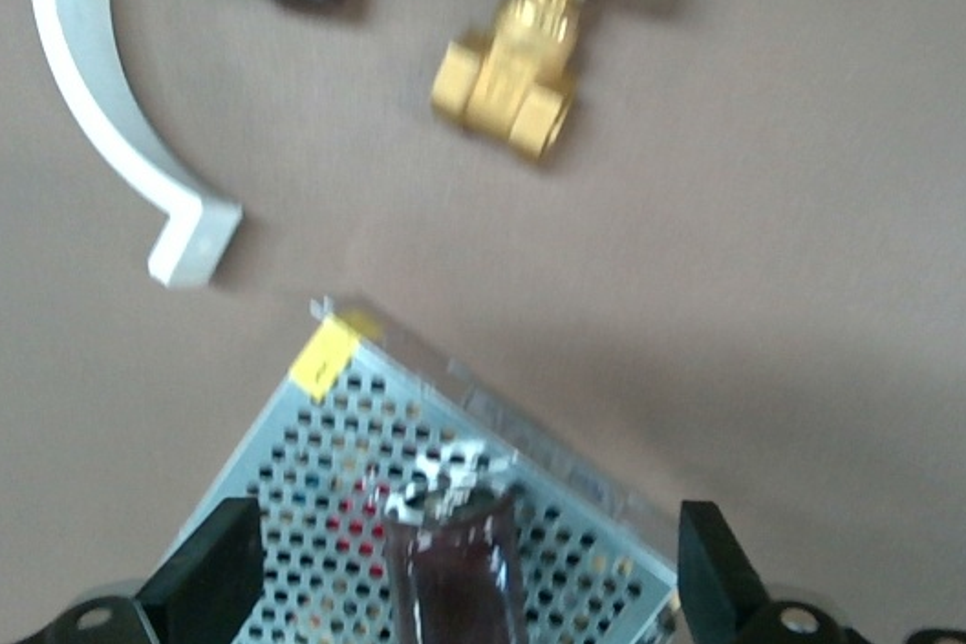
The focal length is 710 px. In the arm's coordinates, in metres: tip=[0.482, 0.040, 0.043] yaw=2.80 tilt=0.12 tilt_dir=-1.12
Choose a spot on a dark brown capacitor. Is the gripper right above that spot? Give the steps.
Dark brown capacitor: at (458, 602)
Spot straight below the gripper: (469, 539)
Gap right in the image ≈ -0.002 m
Gap up in the image ≈ -0.010 m
Image right, in the arm's axes = (cos(yaw), sin(yaw)) = (cos(2.80), sin(2.80)) = (-0.942, 0.335)
Image up, in the arm's axes = (-sin(yaw), cos(yaw)) = (-0.335, -0.942)
Move = gap right * image right + gap up * image up = -0.002 * (-0.942, 0.335) + (-0.010) * (-0.335, -0.942) = (0.005, 0.009) m
New position = tip + move = (0.482, 0.040) + (0.005, 0.009) = (0.487, 0.049) m
Length of the move = sqrt(0.005^2 + 0.009^2) = 0.010 m
Lined up (within 0.02 m)? 0.010 < 0.02, so yes
